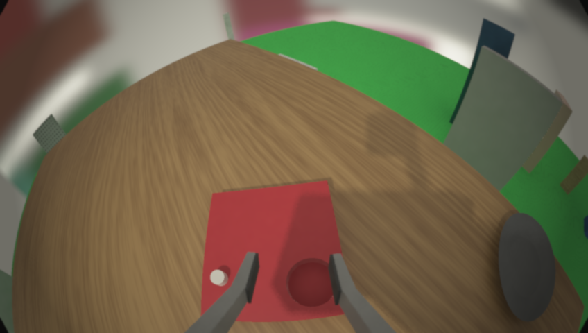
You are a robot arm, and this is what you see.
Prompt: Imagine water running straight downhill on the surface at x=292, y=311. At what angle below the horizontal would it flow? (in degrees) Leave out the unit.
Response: 0

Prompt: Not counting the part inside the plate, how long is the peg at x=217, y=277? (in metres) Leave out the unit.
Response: 0.009

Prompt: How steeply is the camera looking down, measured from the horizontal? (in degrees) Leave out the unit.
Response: 50

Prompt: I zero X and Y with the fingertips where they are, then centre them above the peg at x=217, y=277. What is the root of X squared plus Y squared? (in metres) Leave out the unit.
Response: 0.074

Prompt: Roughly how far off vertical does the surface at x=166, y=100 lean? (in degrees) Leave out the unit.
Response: 90

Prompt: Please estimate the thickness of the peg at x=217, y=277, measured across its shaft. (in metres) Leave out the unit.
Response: 0.014

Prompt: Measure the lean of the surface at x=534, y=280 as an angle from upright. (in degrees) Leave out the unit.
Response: 90

